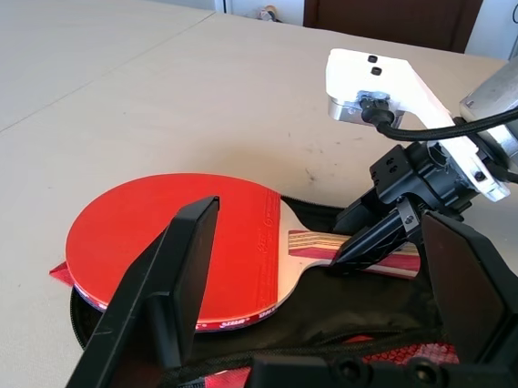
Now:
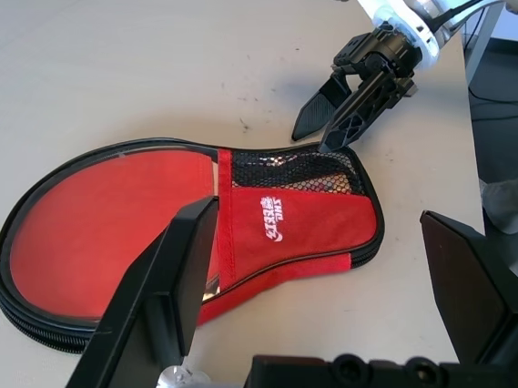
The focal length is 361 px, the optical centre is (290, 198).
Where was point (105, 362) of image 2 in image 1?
on the gripper
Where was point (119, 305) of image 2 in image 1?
on the gripper
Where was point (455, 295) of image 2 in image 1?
on the gripper
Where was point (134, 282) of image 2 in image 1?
on the gripper
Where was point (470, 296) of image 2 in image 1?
on the gripper
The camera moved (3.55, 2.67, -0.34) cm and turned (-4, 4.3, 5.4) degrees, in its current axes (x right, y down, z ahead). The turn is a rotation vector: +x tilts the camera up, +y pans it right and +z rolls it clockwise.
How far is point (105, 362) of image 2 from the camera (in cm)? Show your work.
Same point in image 1: it moves with the camera, so can't triangulate
Depth by eye ≈ 6.2 cm
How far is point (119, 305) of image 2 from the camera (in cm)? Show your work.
Same point in image 1: it moves with the camera, so can't triangulate
Depth by eye ≈ 7.4 cm
